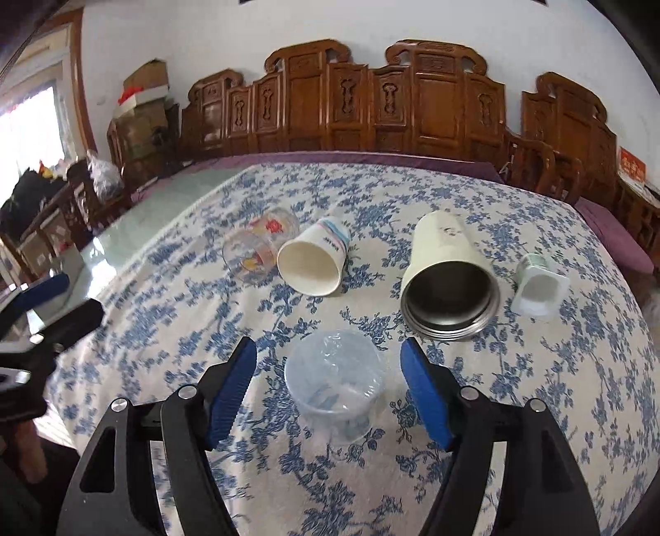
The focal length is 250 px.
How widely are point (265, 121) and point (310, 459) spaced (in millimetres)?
1584

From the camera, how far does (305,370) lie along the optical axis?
13.6 centimetres

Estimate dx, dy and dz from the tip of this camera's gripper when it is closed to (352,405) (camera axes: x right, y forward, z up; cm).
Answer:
(1.2, -0.7, -3.1)

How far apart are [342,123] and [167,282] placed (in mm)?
1192

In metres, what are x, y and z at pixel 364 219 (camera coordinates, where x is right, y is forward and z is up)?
(0.059, 0.405, 0.095)

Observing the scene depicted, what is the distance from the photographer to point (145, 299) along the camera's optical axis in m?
0.303

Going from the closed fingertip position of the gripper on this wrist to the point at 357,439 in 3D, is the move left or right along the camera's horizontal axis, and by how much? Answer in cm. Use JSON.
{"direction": "right", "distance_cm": 2.1}

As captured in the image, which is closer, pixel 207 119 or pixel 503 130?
pixel 503 130

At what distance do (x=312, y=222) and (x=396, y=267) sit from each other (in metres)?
0.166

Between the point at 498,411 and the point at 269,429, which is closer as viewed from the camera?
the point at 498,411

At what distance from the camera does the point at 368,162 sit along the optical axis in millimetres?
1003

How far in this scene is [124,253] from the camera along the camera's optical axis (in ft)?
1.405

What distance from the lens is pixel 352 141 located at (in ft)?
3.845

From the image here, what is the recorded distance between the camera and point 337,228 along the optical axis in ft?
0.986

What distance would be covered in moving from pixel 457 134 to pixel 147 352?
1353 mm

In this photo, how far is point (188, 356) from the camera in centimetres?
23.1

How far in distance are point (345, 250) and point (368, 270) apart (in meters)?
0.043

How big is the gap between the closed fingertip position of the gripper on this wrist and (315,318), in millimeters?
132

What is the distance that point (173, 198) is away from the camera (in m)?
0.638

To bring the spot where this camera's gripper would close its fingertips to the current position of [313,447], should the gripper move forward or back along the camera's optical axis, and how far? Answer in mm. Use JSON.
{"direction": "forward", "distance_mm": 33}

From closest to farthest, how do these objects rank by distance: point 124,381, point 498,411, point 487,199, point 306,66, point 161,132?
point 498,411, point 124,381, point 487,199, point 306,66, point 161,132

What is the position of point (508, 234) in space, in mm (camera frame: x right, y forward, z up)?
(306, 349, 74)

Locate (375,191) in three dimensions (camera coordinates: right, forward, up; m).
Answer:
(0.093, 0.480, 0.171)

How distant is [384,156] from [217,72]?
1.310m

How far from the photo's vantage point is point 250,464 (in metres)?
0.150

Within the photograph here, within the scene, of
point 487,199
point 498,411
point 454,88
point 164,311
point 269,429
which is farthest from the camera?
point 454,88

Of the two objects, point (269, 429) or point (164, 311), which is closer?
point (269, 429)
